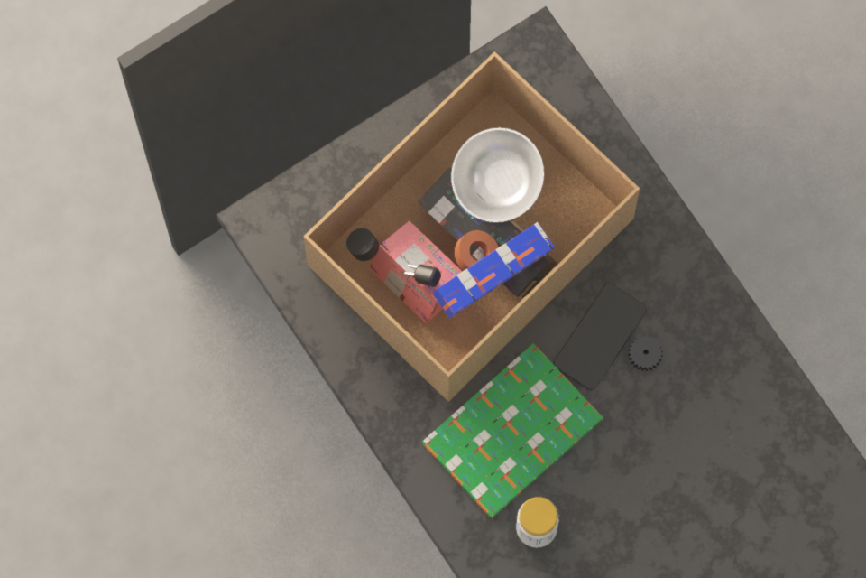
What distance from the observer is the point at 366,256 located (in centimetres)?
516.9

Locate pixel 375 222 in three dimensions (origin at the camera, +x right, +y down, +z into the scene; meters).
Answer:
(-0.087, -0.101, 5.285)

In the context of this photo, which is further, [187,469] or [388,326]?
[187,469]

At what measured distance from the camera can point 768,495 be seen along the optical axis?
518.4 centimetres

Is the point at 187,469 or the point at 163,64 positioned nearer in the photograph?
the point at 163,64

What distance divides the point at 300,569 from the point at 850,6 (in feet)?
4.699

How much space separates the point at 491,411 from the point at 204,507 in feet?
3.456

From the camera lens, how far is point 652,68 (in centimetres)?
630.7

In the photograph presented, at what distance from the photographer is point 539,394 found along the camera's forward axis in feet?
17.080

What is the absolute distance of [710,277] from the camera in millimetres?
5266

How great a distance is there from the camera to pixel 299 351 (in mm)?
6179

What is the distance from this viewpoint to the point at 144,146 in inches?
219.93

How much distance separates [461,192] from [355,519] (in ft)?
3.557

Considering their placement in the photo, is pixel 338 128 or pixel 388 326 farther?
pixel 338 128

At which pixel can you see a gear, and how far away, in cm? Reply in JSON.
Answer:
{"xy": [648, 348], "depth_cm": 522.2}

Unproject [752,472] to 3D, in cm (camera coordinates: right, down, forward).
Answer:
(47.7, 27.4, 519.2)

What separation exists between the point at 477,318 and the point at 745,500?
0.486 m

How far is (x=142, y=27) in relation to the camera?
249.12 inches

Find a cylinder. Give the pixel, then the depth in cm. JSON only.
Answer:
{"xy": [363, 244], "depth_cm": 516.7}
